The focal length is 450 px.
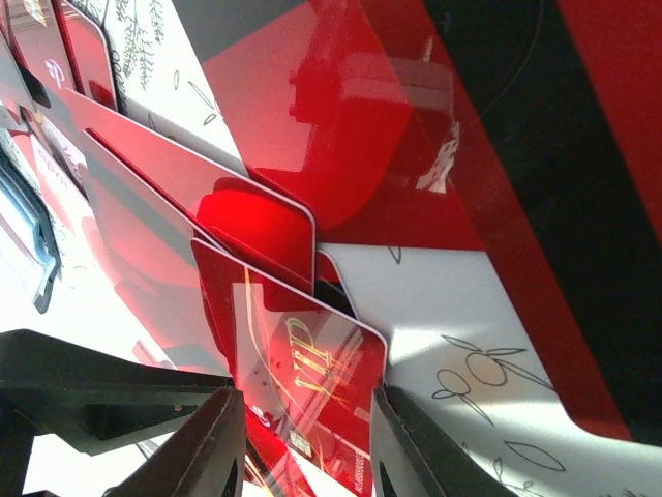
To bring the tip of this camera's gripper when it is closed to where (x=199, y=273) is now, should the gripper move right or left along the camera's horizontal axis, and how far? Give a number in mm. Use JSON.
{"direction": "left", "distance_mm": 32}

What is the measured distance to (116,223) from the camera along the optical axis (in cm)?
14.8

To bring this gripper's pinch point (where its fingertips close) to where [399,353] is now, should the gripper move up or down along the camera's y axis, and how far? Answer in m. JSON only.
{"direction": "up", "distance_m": 0.017}

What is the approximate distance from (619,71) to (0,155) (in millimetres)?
296

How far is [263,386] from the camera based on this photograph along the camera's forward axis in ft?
0.420

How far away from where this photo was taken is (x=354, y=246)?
0.065m

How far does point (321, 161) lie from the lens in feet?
0.198

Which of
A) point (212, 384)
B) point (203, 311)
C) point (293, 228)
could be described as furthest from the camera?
point (212, 384)

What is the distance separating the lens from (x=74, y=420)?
14.6 cm

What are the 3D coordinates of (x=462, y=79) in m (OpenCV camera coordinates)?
(0.012, -0.016, 0.042)

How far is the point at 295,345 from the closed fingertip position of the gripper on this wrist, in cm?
1.5

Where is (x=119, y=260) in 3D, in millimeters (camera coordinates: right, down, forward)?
(-85, 5, 172)

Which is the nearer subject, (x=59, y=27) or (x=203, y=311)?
(x=59, y=27)

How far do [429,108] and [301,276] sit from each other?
42mm

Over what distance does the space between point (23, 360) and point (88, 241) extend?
0.246 feet

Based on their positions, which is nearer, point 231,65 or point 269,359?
point 231,65

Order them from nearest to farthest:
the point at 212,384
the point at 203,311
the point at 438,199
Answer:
the point at 438,199 < the point at 203,311 < the point at 212,384

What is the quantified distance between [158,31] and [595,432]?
3.45 inches

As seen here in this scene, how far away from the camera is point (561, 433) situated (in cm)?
6.4

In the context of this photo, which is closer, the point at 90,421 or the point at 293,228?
the point at 293,228

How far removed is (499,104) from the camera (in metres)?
0.041

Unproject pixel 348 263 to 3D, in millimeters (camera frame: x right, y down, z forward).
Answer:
(2, 2, 68)

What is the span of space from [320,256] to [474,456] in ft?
0.153

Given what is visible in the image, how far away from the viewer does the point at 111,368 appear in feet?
0.465

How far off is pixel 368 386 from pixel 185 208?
0.182 ft

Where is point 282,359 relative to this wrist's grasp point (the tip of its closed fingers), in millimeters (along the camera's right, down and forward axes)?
(-8, -8, 10)

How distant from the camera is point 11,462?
0.461ft
